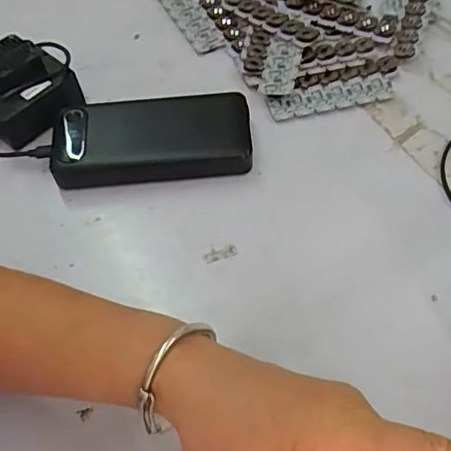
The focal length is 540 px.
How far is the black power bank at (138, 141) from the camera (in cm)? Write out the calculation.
Edge pixels: (51, 150), (251, 134)
Physical size ≈ 16.2 cm
Size in pixels = √((251 − 51)² + (150 − 134)²) = 201 px
Depth = focal length × physical size / size in pixels = 540 × 16.2 / 201 = 43.5 cm
